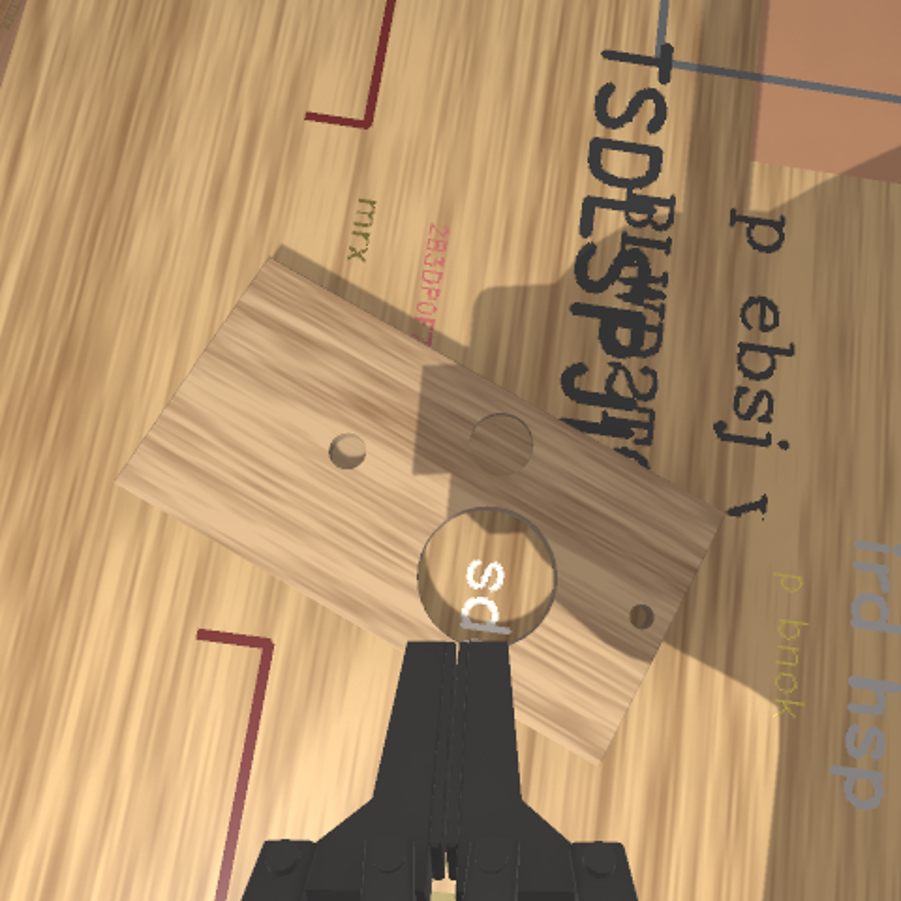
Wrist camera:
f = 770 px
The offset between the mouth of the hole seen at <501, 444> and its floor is 0.3 cm.
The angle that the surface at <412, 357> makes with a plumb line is 90 deg.
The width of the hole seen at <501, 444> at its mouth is 2.1 cm.
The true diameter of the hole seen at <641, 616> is 0.8 cm.
